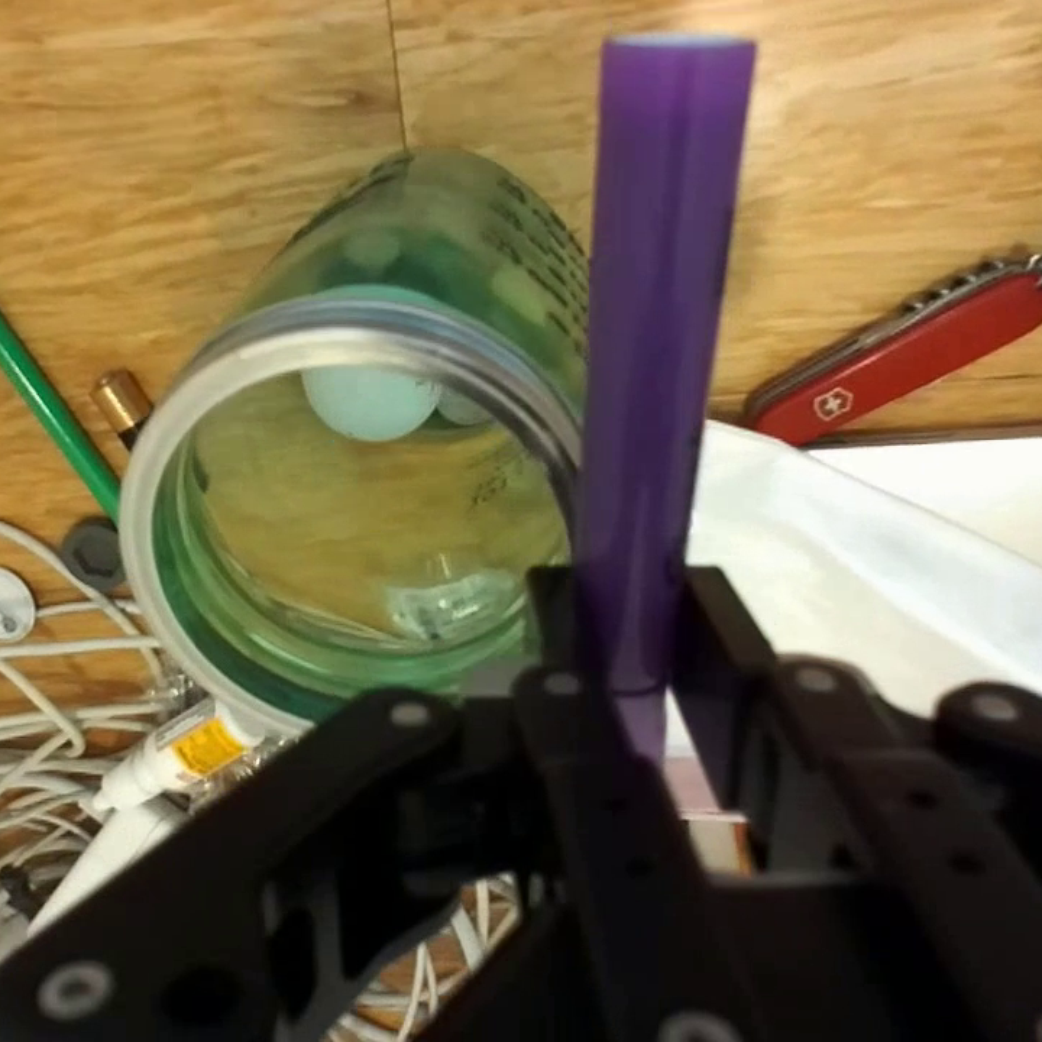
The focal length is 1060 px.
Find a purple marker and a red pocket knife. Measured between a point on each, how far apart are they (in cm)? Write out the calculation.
Purple marker: at (675, 77), depth ≈ 11.6 cm
Red pocket knife: at (983, 308), depth ≈ 30.1 cm
Difference in the image plane ≈ 13.0 cm
Depth difference = 30.1 - 11.6 = 18.5 cm
Total distance = sqrt(difference in the image plane^2 + depth difference^2) = sqrt(13.0^2 + 18.5^2) = 22.6 cm
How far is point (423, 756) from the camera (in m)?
0.115
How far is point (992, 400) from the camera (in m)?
0.329
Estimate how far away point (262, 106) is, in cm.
31.1
